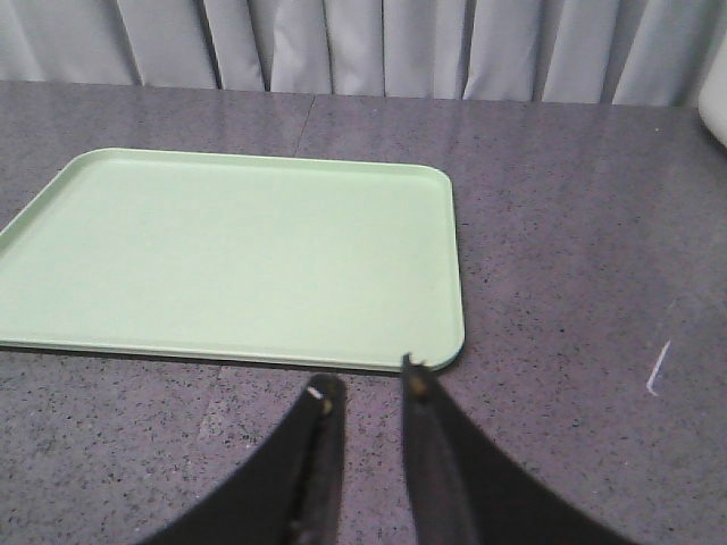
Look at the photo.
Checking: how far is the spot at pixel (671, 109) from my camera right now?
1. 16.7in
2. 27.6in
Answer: 2
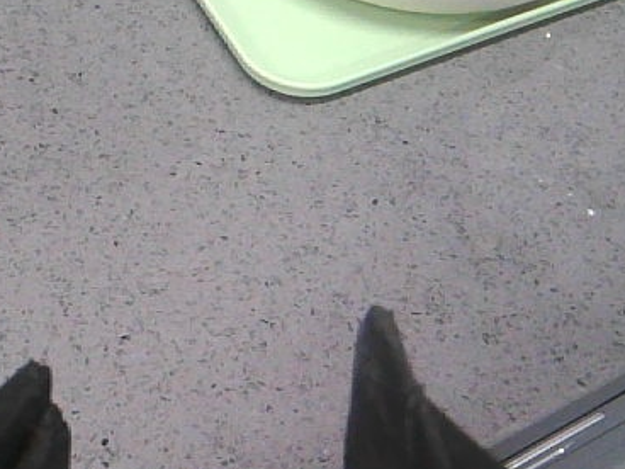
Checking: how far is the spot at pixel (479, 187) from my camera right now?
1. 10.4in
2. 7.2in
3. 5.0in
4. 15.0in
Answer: 4
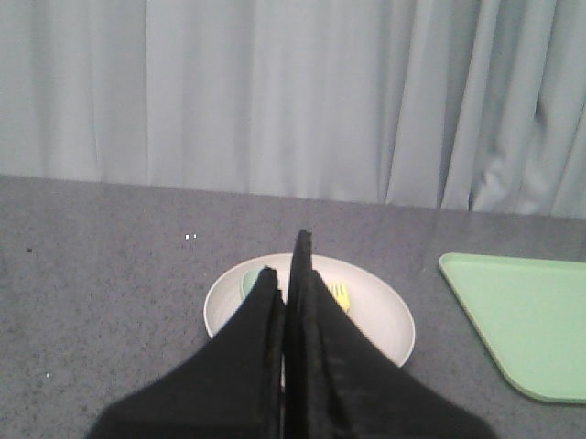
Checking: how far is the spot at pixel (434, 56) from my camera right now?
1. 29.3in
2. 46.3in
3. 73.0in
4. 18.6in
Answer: 1
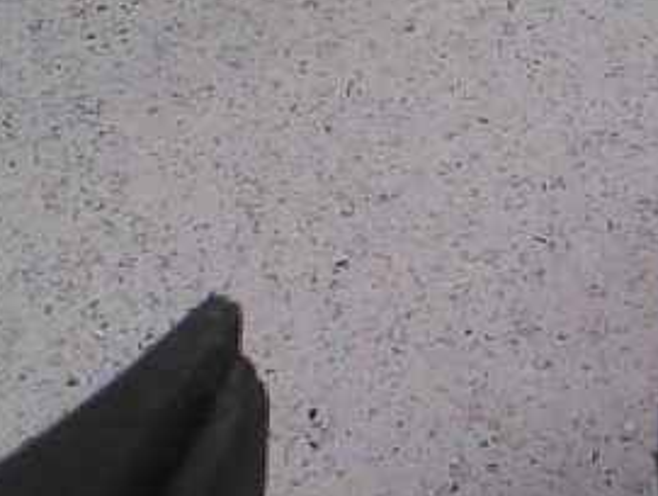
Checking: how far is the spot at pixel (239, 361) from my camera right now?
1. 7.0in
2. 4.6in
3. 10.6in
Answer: 2
